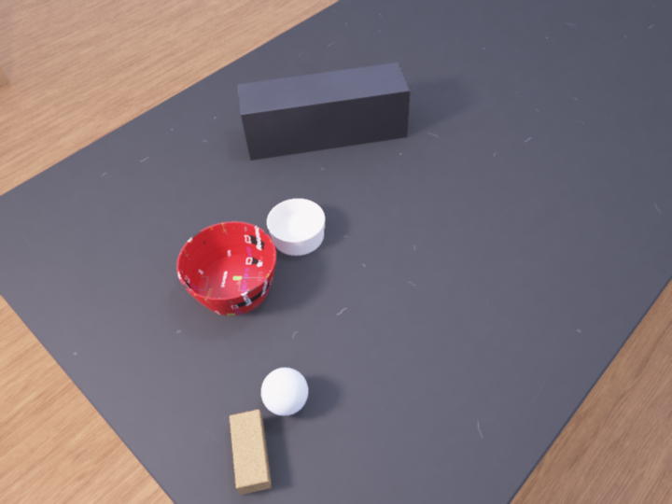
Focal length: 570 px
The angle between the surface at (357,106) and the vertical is 0 deg.
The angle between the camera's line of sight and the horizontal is 51 deg.
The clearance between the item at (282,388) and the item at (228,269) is 8.1 cm.
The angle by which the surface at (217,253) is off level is 71 deg.
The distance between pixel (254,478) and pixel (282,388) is 7.7 cm.
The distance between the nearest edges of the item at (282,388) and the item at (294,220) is 15.4 cm.
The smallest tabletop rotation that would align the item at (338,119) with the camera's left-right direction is 10 deg.
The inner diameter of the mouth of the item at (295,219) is 6.3 cm.
